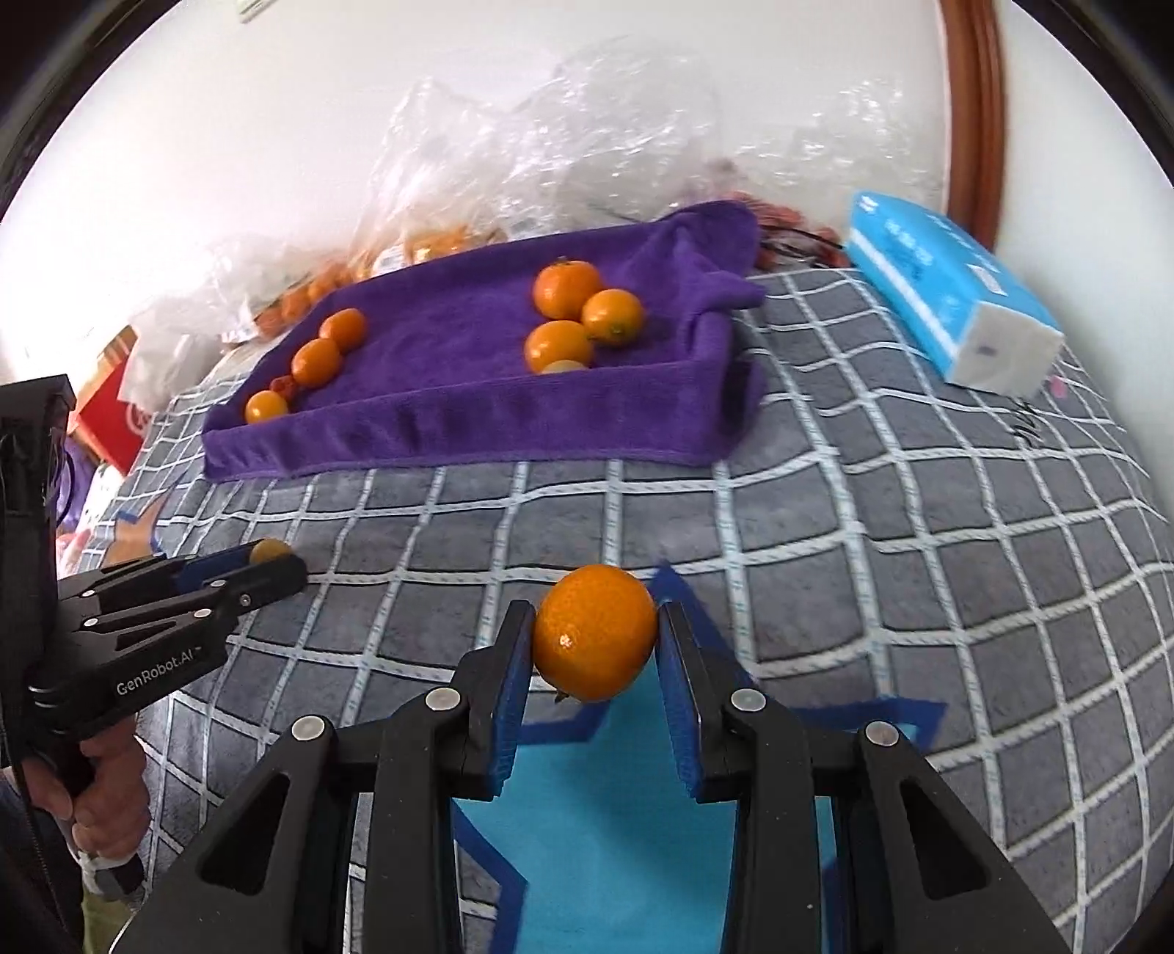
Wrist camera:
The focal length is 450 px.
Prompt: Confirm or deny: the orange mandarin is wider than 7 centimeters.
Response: no

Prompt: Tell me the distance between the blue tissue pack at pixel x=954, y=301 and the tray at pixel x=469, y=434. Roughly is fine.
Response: 25 centimeters

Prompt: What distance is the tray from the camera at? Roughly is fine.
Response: 19 centimeters

